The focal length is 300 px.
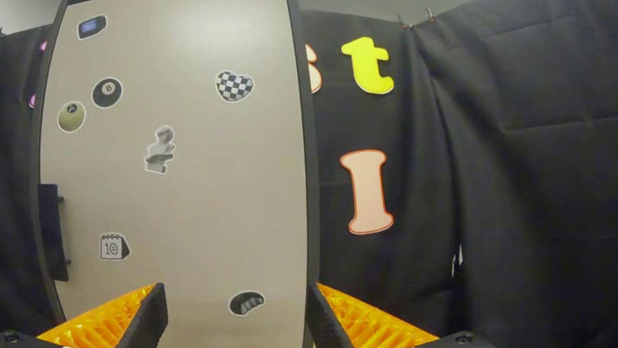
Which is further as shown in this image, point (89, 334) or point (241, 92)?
point (241, 92)

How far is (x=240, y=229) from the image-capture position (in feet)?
1.117

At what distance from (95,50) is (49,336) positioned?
400 mm

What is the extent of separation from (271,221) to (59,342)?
0.296 m

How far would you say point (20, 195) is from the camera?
25.00 inches

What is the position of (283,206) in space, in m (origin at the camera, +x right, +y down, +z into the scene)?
(-0.030, 0.046, 0.354)

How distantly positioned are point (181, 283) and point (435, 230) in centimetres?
87.9

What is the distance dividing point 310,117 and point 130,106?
232 mm

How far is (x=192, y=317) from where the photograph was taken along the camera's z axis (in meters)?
0.328

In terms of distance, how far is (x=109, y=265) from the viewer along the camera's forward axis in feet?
0.953

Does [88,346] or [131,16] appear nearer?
[88,346]

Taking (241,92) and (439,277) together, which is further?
(439,277)

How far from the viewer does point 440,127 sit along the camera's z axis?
0.965 m

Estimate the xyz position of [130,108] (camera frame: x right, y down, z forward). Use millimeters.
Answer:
(-218, -96, 298)

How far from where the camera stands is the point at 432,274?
0.917 meters

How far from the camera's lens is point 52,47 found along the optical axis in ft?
0.834

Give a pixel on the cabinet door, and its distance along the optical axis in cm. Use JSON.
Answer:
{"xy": [178, 199], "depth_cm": 31.9}

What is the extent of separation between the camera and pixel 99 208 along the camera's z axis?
28.7 centimetres
